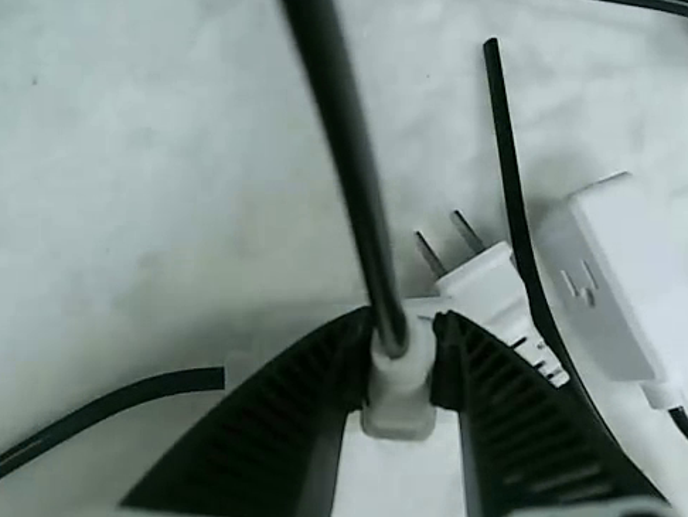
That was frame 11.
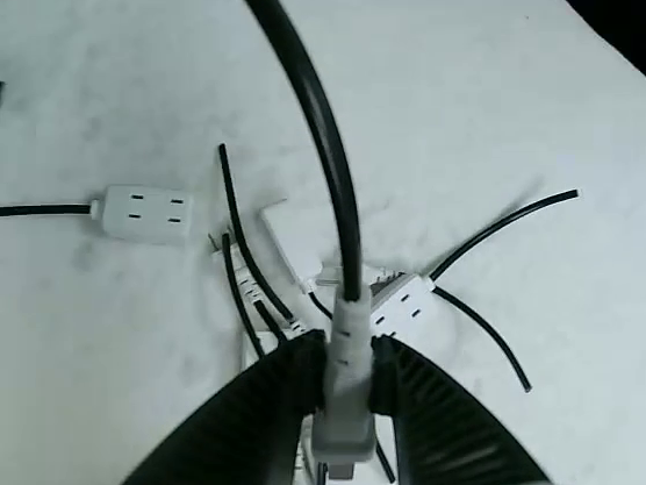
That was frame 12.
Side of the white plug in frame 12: left.
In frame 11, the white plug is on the right.
